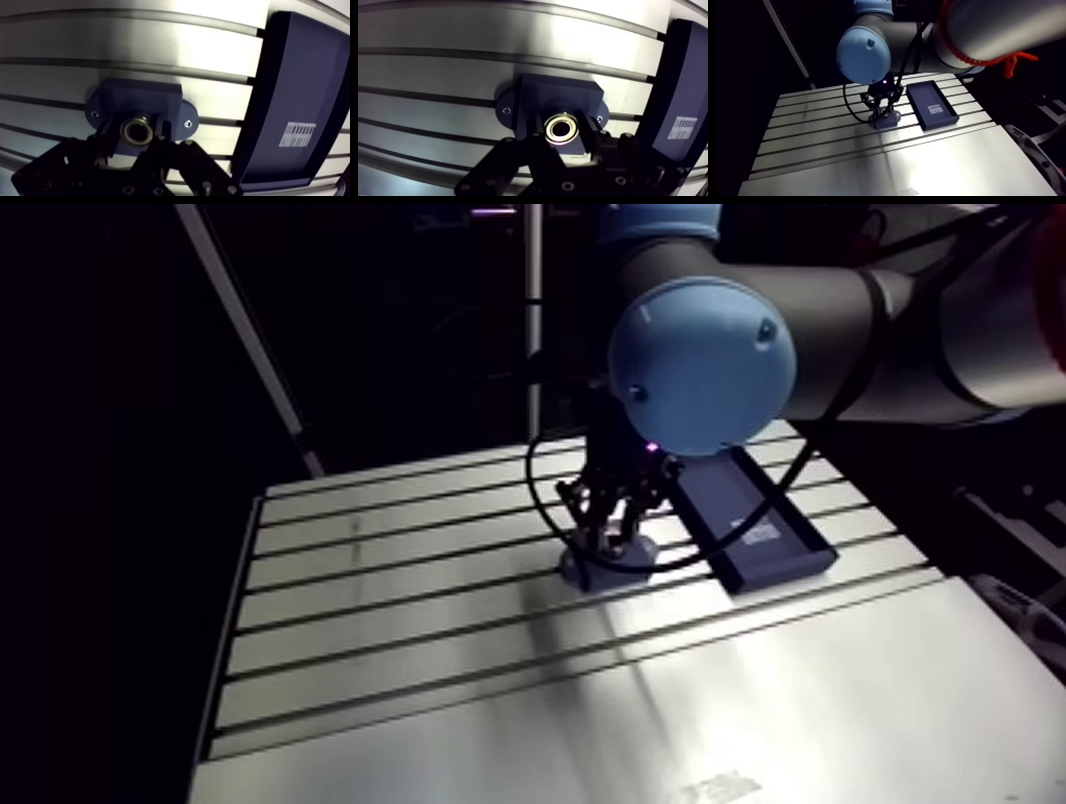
Input: Give me the depth of the spot at pixel 121,141. (in m) Digits only.
Output: 0.195
Input: I want the one farther from the camera, the spot at pixel 319,171 or the white label seen at 295,134.
Output: spot at pixel 319,171
Input: From where the camera sits, does the spot at pixel 18,172 lie nearer than the spot at pixel 77,136? (yes/no)
Output: Yes
Input: What's the camera depth reading for the spot at pixel 182,106 in m? Digits only.
Output: 0.194
Input: If I'm looking through this camera, how far away is the spot at pixel 179,97 in m? Digits only.
Output: 0.172
Input: In this picture, how far from the camera is the spot at pixel 238,25 in m? Digits only.
Output: 0.174
